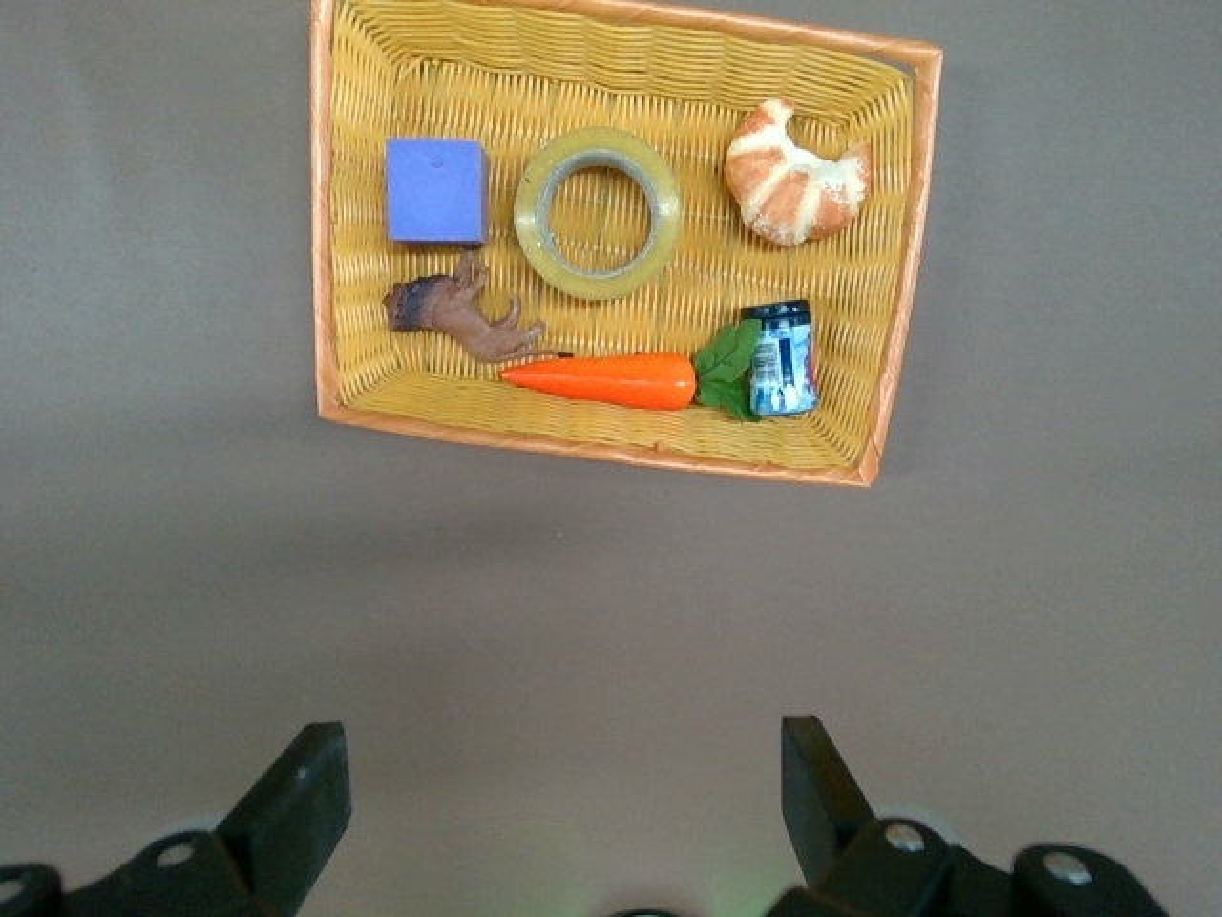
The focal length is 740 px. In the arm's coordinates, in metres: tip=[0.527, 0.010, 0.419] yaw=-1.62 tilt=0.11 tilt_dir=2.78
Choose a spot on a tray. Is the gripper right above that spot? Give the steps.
Tray: at (611, 444)
Going straight down, the gripper lands at: (611, 432)
Offset right in the image ≈ 0.000 m
Offset up in the image ≈ -0.006 m
Image right, in the arm's axes = (cos(yaw), sin(yaw)) = (cos(-1.62), sin(-1.62)) = (-0.049, -0.999)
Image up, in the arm's axes = (-sin(yaw), cos(yaw)) = (0.999, -0.049)
Move = offset right × image right + offset up × image up = 0.000 × (-0.049, -0.999) + (-0.006) × (0.999, -0.049) = (-0.006, 0.000) m
Goal = tip + move = (0.527, 0.010) + (-0.006, 0.000) = (0.521, 0.010) m
Distance to move = √((-0.006)² + 0.000²) = 0.006 m
Lined up (within 0.02 m)? 0.006 < 0.02, so yes
